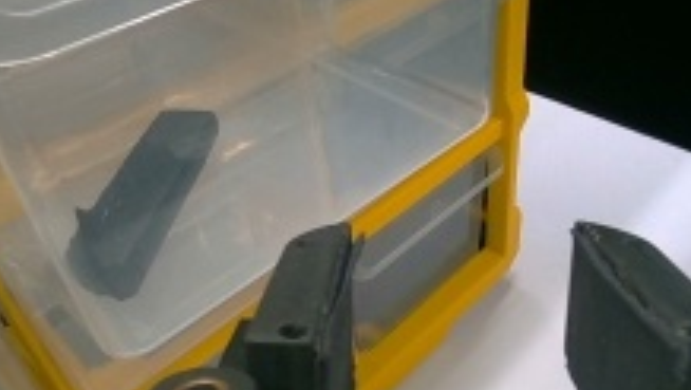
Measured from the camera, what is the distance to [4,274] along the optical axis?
195 mm

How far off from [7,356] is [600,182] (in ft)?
1.34

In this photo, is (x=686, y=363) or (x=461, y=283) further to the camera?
(x=461, y=283)

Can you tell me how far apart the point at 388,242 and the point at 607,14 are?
3.456ft

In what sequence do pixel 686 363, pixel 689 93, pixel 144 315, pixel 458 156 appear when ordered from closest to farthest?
pixel 686 363 < pixel 144 315 < pixel 458 156 < pixel 689 93

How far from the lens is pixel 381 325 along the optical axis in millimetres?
367

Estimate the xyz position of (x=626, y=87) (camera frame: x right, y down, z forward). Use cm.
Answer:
(51.8, -19.8, 124.9)

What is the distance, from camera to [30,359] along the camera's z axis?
215mm

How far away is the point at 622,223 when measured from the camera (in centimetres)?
45.9

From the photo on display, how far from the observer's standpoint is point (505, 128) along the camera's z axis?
1.179 ft

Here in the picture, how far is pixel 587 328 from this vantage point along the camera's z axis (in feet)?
0.31

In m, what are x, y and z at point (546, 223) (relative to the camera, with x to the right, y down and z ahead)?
(0.139, 0.020, 0.467)

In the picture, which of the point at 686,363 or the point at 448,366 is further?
the point at 448,366

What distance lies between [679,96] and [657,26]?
0.13 meters

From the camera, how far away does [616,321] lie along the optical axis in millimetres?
84

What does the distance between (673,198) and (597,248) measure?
0.43 metres

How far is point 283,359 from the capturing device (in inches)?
2.85

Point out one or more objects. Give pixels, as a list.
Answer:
- drawer (194, 52)
